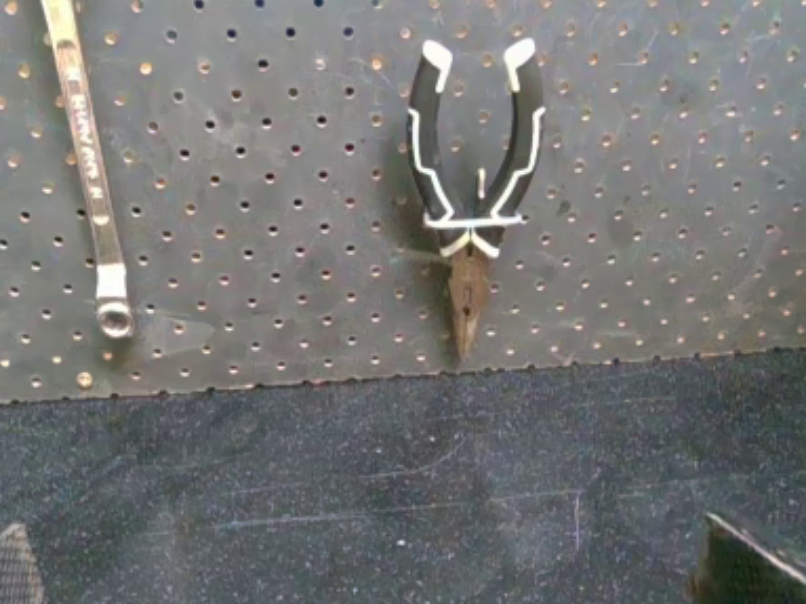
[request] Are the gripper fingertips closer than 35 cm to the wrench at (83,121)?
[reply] yes
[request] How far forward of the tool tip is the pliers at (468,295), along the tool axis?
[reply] About 25.2 cm, forward only.
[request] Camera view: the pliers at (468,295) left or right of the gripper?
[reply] Right.
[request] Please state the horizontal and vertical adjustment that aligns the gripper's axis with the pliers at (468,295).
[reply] Go 4.6 cm to the right and 7.7 cm down.
